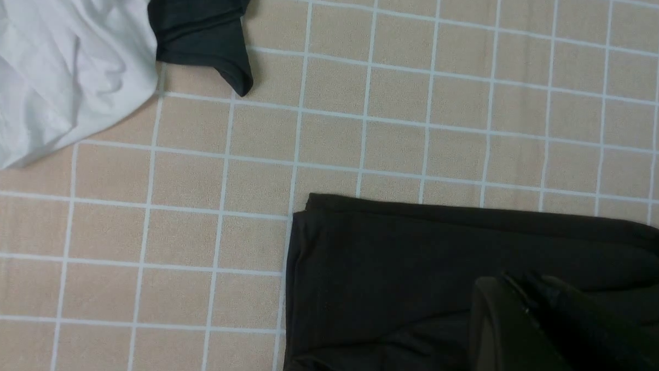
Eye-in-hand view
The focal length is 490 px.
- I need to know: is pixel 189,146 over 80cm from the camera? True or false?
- false
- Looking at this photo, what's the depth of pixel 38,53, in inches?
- 12.2in
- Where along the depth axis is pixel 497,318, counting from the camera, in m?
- 0.096m
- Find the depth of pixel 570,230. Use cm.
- 38.2cm
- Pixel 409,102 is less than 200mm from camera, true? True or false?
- false
